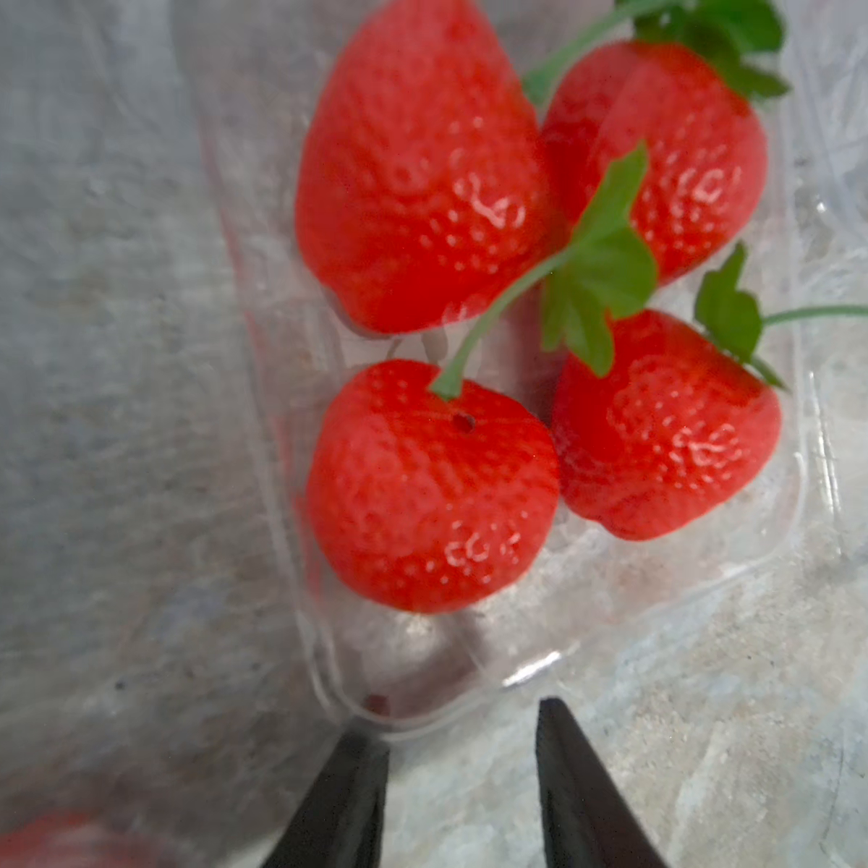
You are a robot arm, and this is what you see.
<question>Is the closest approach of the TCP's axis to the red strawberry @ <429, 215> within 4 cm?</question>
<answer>no</answer>
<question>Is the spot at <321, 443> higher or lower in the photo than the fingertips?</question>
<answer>higher</answer>
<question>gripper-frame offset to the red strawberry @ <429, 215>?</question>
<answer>left by 0.5 cm, then up by 8.4 cm, then forward by 0.8 cm</answer>
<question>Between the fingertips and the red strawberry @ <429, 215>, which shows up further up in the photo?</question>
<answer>the red strawberry @ <429, 215></answer>
